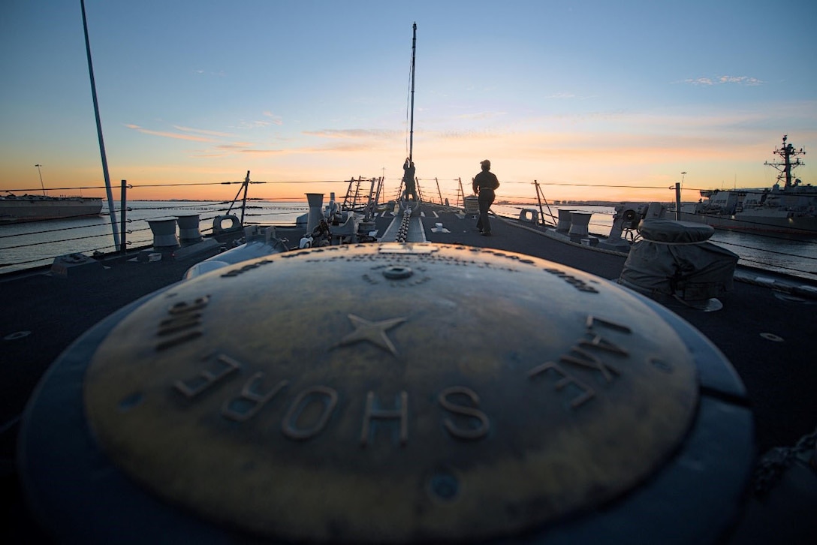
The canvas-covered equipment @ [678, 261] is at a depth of 337.6 cm.
